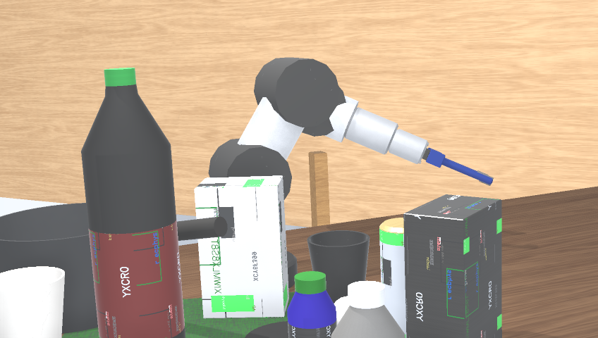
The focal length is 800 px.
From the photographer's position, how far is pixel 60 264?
36.44 inches

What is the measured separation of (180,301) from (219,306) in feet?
0.491

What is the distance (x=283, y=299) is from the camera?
37.63 inches

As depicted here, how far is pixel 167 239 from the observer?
793 millimetres

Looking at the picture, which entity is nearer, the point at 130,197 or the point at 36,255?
the point at 130,197

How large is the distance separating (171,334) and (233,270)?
0.162 metres

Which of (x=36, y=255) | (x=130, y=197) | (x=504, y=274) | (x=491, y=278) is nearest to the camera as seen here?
(x=130, y=197)

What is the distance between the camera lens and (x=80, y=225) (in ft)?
3.658

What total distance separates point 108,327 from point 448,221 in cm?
35.0

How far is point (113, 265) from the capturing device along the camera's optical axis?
30.60 inches

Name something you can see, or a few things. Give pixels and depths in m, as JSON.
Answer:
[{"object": "box", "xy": [246, 249], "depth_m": 0.948}, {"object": "cup", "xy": [339, 258], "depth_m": 0.933}, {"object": "bottle", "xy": [311, 308], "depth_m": 0.749}]

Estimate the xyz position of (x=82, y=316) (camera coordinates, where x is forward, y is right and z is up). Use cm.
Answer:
(94.5, -25.6, -17.5)

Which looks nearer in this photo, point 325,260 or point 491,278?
point 491,278

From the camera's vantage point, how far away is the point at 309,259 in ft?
3.912

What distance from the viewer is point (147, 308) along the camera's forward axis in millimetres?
786

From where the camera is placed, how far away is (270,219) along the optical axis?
0.939 m

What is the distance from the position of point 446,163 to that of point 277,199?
325 millimetres

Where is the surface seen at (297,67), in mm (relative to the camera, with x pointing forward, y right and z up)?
(1014, -1, 129)
